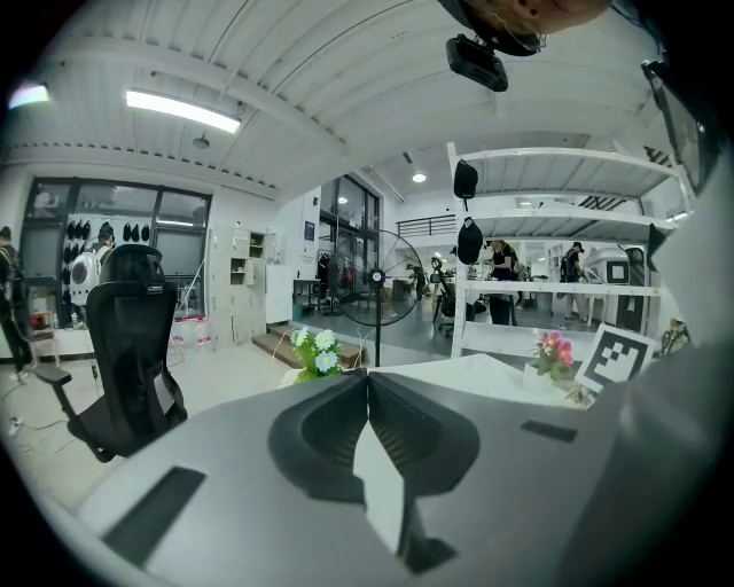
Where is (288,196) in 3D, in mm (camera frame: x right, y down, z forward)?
(-1492, -1792, 2883)

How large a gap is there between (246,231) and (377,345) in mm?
2609

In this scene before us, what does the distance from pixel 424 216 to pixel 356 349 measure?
652.4 cm

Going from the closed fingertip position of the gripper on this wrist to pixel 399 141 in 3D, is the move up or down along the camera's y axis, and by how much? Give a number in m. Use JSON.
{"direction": "up", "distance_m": 1.806}

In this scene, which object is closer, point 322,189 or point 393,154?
point 393,154

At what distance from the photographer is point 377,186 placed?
5.951m

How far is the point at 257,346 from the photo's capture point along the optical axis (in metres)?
2.341

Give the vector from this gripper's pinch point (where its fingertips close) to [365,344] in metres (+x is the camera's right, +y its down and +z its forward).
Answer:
(-0.030, 0.611, 1.963)

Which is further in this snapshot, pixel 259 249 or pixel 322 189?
pixel 322 189

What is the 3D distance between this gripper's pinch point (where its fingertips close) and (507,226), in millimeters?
1390

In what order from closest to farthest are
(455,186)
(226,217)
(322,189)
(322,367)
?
(322,367), (455,186), (226,217), (322,189)

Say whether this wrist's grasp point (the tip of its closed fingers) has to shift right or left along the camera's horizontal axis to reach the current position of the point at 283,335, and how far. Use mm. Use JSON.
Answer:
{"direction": "left", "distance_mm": 1279}

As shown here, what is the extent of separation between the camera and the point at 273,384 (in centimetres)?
153.0

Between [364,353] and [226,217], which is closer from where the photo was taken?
[364,353]

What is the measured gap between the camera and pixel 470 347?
0.922m

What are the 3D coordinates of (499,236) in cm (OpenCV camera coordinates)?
(112.7, -46.1, 122.8)

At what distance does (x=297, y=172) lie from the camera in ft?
8.099

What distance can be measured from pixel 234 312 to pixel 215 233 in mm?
1221

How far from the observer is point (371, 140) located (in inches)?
69.72

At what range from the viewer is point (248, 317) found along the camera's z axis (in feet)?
8.019

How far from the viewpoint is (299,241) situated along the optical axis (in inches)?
141.09

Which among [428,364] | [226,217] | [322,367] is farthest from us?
[226,217]

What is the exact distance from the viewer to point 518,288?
0.766m

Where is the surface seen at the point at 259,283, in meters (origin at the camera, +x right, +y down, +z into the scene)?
(-1.775, -0.116, 2.595)

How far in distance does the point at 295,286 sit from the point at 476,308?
10.570 ft

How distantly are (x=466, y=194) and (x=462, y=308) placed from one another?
691mm

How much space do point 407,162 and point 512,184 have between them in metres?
4.898
